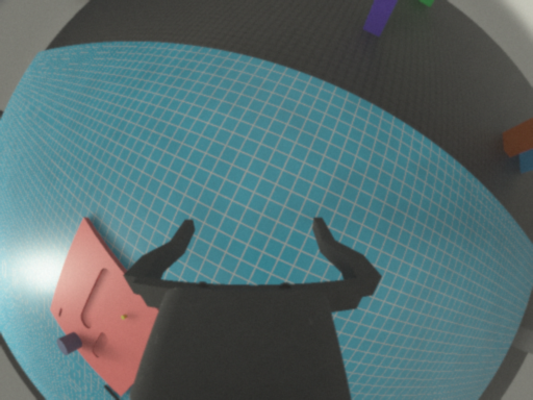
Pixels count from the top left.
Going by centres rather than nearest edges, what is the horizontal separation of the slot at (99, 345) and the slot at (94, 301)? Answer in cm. approximately 7.1 centimeters
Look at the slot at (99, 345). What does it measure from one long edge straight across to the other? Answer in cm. approximately 1.5 centimeters
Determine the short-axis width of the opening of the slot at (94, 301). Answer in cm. approximately 2.3 centimeters
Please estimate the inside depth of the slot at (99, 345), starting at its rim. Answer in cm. approximately 0.3 centimeters
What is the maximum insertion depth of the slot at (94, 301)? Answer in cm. approximately 0.4 centimeters
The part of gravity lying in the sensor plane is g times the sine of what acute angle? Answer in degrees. approximately 8 deg
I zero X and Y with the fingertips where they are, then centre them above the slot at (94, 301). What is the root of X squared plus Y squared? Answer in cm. approximately 22.9 centimeters
